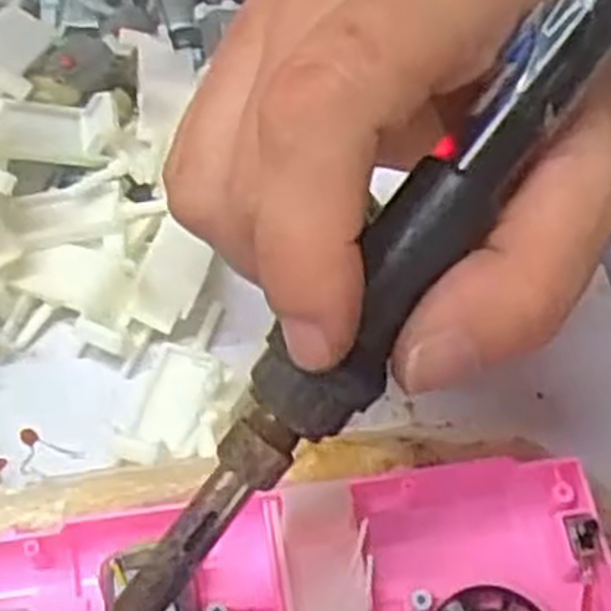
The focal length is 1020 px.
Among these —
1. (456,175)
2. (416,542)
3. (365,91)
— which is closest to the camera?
(365,91)

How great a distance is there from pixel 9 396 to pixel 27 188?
2.50 inches

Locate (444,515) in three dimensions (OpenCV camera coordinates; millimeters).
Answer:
(33, 50, 244)

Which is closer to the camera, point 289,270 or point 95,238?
point 289,270

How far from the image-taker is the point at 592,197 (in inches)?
7.36

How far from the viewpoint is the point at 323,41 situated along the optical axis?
160 millimetres

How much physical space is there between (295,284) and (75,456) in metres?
0.139

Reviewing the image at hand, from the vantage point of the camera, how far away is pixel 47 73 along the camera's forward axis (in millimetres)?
307

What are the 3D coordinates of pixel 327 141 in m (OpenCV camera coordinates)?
(0.003, -0.025, 0.155)

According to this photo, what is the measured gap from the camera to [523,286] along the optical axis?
0.178 metres

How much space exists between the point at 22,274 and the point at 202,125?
118mm

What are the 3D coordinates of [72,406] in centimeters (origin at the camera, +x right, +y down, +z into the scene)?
(-6.6, 2.9, 28.9)

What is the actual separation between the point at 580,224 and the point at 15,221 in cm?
18.2

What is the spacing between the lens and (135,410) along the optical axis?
28.9cm

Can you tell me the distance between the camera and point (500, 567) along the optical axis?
0.783ft

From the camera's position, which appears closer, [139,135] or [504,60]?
[504,60]

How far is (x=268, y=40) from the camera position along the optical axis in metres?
0.193

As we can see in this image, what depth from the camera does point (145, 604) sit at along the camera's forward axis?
184mm

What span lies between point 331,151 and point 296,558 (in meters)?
0.110

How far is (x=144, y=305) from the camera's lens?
286 mm

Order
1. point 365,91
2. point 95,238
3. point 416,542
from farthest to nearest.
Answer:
point 95,238
point 416,542
point 365,91
